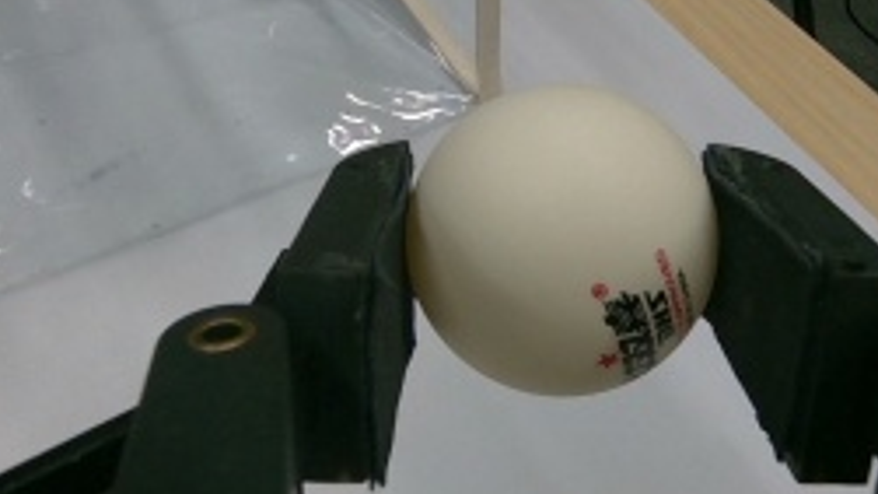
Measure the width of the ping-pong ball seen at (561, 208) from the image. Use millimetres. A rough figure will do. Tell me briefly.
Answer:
35 millimeters
